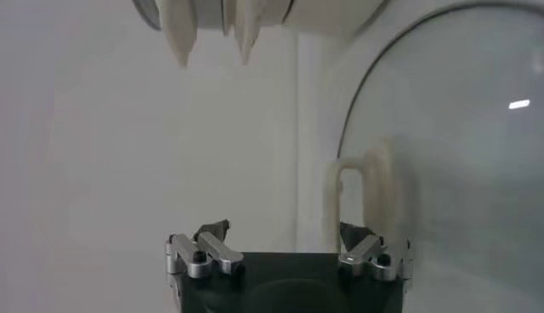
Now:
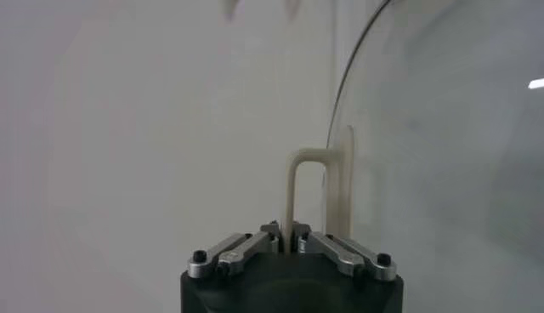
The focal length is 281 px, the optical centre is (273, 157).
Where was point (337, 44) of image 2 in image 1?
[293, 80]
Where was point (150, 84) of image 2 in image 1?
[106, 117]
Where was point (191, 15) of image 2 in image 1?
[150, 50]
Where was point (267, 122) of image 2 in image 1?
[226, 154]
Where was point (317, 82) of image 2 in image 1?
[275, 115]
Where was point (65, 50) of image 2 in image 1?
[12, 81]
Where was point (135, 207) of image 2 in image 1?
[86, 246]
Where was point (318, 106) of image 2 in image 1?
[277, 139]
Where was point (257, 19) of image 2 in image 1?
[217, 54]
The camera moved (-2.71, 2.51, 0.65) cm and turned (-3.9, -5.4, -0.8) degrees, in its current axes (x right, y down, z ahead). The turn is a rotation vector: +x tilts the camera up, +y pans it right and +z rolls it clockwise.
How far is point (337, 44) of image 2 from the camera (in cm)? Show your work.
Match in image 1: (293, 80)
Lens distortion: small
Without the rotation = (293, 80) rotated by (3.9, 5.4, 0.8) degrees = (322, 58)
Disparity in x = 322 - 337 = -15 px
Pixels from centre = 322 - 273 = 49 px
Depth = (focal length * move right - pixels from centre * move ahead) / disparity = (281 * (-2.71) - 49 * 0.65) / (-15) = (-761.51 - 31.85) / (-15) = -793.36 / (-15) = 52.9 cm
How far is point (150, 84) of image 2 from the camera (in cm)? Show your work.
Match in image 1: (106, 117)
Lens distortion: small
Without the rotation = (106, 117) rotated by (3.9, 5.4, 0.8) degrees = (139, 98)
Disparity in y = 98 - 84 = 14 px
Pixels from centre = 98 - 157 = -59 px
Depth = (focal length * move down - pixels from centre * move ahead) / disparity = (281 * 2.51 - (-59) * 0.65) / 14 = (705.31 - (-38.35)) / 14 = 743.66 / 14 = 53.1 cm
